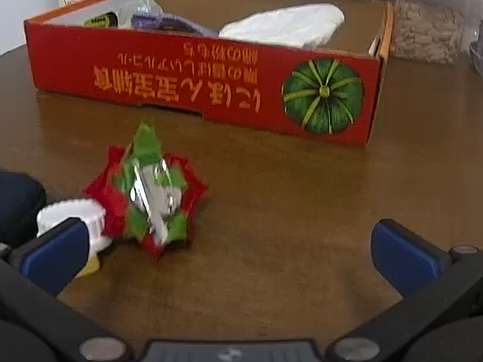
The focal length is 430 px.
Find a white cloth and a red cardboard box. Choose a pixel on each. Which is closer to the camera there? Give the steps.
White cloth: at (303, 24), depth ~ 34.9 cm
Red cardboard box: at (322, 92), depth ~ 30.3 cm
Compare the depths: 30.3 < 34.9
Answer: red cardboard box
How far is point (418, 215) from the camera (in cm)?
24.1
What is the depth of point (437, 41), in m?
0.48
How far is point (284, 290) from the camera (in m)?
0.19
